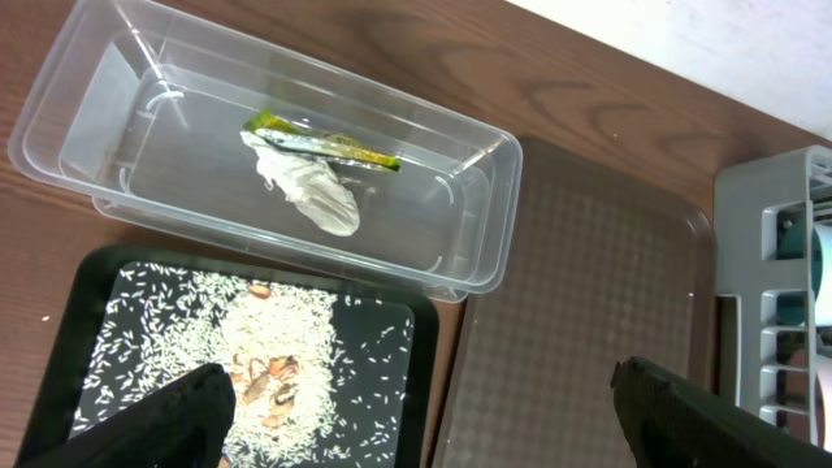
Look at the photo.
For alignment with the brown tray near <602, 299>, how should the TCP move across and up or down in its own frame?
199 mm right and 193 mm down
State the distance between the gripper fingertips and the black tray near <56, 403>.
338 mm
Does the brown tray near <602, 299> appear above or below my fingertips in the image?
above
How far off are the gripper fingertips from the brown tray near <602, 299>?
415 mm
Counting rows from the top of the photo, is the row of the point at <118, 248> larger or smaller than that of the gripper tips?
smaller
